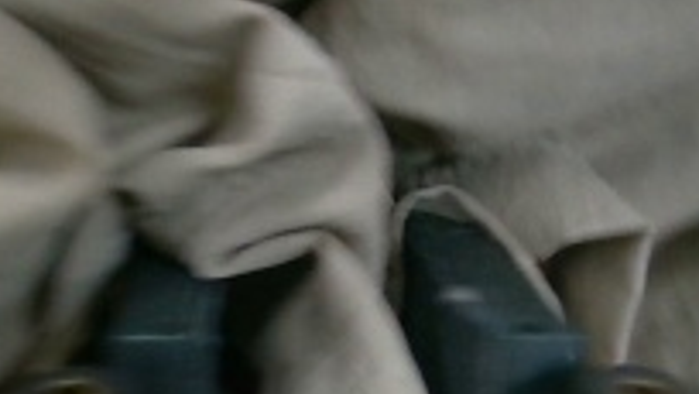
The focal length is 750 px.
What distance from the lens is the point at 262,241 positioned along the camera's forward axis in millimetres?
86

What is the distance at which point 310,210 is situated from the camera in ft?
0.280

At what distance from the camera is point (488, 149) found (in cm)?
10.0

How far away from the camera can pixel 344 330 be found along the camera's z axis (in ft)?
0.269

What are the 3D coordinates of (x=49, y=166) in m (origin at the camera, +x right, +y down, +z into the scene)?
(-0.033, -0.003, 0.078)

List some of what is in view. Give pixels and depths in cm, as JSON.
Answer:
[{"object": "beige cloth", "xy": [244, 135], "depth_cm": 8.2}]

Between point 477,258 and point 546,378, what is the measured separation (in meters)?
0.019

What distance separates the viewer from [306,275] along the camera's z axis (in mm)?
86

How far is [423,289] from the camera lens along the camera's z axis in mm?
90

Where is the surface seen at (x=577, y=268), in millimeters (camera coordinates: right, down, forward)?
(29, 10, 103)

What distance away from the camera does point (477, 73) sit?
0.305ft

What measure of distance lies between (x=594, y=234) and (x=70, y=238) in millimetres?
66

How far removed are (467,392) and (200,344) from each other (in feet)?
0.091

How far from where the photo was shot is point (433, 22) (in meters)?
0.090

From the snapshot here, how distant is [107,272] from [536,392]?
1.91 inches
